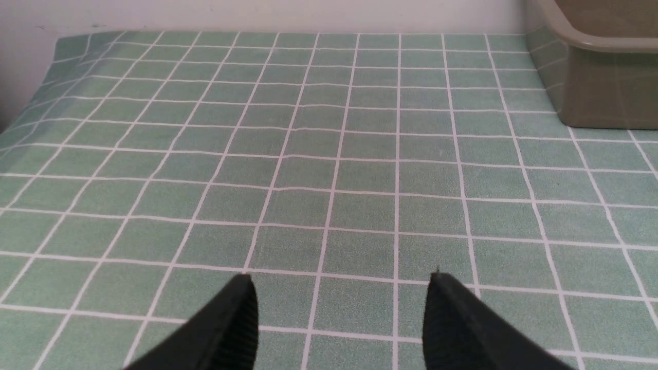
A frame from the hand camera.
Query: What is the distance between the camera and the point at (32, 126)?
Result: Close to 16 inches.
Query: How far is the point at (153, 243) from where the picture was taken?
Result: Depth: 12 inches.
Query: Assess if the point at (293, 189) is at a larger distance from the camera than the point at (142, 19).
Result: No
